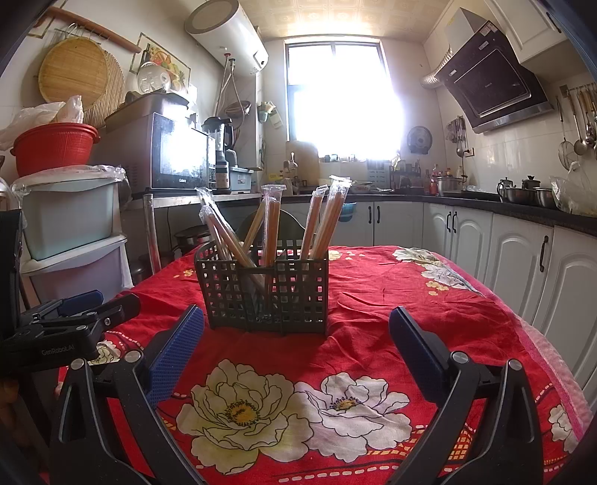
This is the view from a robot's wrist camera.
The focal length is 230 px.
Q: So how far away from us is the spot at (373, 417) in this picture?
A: about 0.148 m
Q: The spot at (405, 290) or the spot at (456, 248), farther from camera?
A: the spot at (456, 248)
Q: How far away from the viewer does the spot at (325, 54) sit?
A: about 1.992 m
